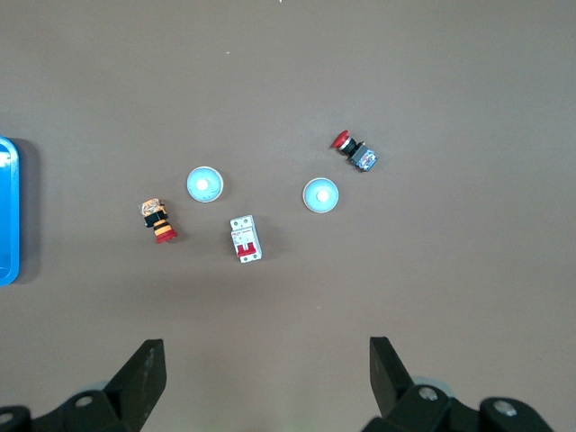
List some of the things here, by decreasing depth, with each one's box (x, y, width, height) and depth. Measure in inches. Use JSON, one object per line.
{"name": "light blue round button", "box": [303, 177, 35, 36], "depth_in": 23.9}
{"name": "light blue round button", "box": [187, 166, 36, 36], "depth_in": 23.4}
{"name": "blue plastic tray", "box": [0, 137, 20, 149], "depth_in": 23.3}
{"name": "white circuit breaker", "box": [230, 215, 32, 48], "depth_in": 23.0}

